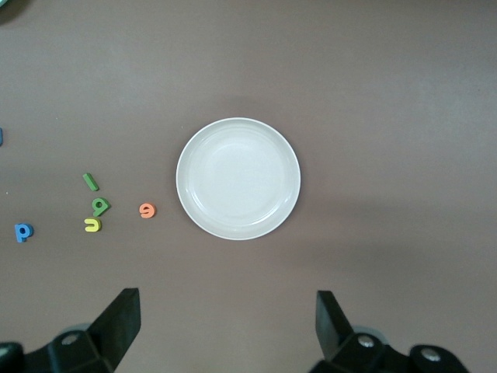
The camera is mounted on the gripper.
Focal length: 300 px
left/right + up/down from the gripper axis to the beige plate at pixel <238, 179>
0.5 centimeters left and 3.5 centimeters up.

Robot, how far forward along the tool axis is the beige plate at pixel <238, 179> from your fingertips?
34.2 centimeters forward.

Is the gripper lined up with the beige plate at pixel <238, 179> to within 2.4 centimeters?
no

